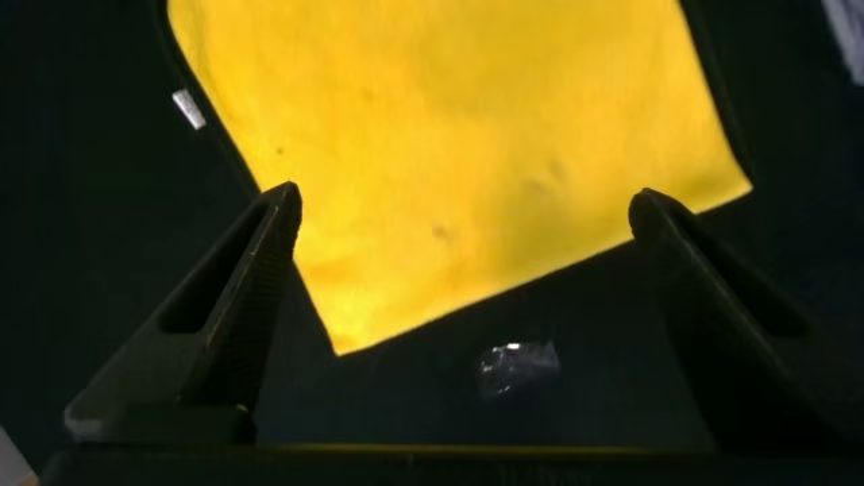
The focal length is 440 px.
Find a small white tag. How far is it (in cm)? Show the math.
Pixel: (181, 96)
Edge pixels: (177, 90), (201, 126)
Size in the image = sqrt((201 - 177)^2 + (126 - 90)^2) = 43 px
Actual size: about 2.8 cm
Distance from the camera = focal length * actual size / size in the image = 440 * 2.8 / 43 = 28.7 cm
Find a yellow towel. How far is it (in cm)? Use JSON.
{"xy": [469, 122], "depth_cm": 27.1}
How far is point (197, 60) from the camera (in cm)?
28.4
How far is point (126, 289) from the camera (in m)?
0.325
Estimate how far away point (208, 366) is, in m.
0.072
